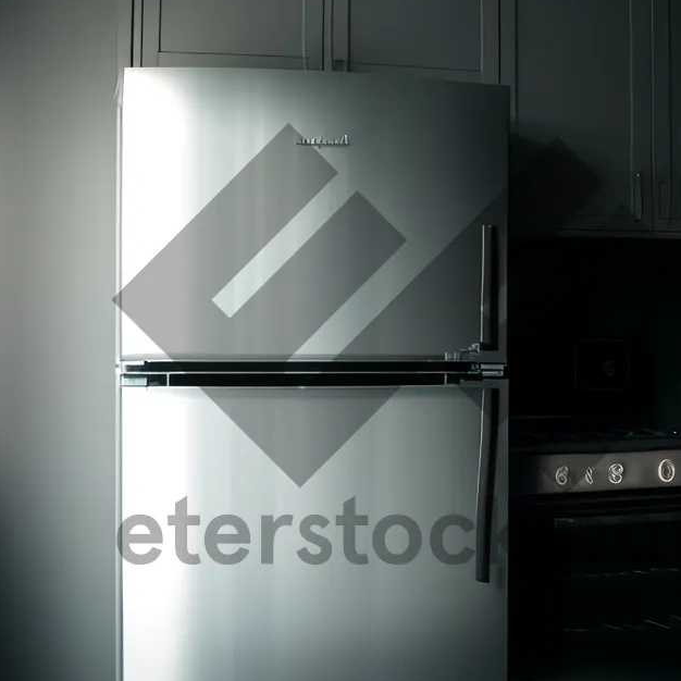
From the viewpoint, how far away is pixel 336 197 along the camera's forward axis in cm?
223

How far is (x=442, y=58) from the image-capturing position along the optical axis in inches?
109

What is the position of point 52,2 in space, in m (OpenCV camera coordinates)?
(-0.71, -0.84, 2.67)

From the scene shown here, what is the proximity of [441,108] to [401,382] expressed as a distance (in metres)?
0.60

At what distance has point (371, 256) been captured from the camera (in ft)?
7.34

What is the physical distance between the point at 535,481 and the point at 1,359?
4.44 ft

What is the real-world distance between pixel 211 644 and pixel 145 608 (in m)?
0.15

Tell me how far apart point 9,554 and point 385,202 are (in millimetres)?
1311

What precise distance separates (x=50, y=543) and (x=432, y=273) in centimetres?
121

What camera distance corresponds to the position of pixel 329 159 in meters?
2.23

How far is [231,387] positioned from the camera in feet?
7.24

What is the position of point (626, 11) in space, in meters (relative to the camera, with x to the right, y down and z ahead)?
(0.79, -0.92, 2.88)

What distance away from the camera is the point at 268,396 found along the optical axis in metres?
2.21

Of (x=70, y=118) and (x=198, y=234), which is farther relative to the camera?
(x=70, y=118)

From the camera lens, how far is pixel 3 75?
2.67m

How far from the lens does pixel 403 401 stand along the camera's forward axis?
2.25m

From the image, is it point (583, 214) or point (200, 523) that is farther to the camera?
point (583, 214)

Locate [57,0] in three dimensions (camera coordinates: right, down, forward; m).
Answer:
(-0.70, -0.84, 2.67)

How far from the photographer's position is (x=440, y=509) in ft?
7.49

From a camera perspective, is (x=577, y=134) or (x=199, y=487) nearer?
(x=199, y=487)

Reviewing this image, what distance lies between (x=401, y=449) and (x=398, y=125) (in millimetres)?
694
